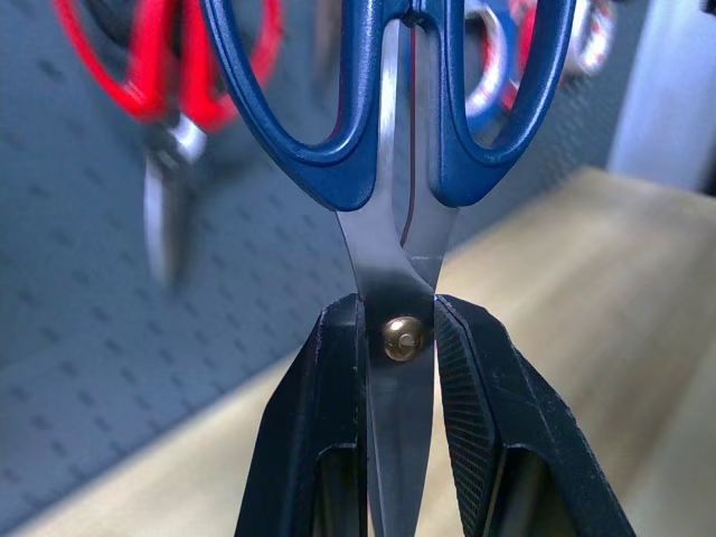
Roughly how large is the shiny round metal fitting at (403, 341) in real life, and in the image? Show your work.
Real span ≈ 1.0 cm
Edge pixels: (403, 317), (403, 360)
Apparent span = 360 - 317 = 43 px
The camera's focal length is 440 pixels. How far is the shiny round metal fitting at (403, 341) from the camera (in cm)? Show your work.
Distance = focal length · real span / apparent span = 440 · 1.0 / 43 = 10.2 cm
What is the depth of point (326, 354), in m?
0.07
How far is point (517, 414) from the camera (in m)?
0.06
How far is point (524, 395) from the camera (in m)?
0.07
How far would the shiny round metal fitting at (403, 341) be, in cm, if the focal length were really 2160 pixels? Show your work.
Distance = focal length · real span / apparent span = 2160 · 1.0 / 43 = 50.2 cm
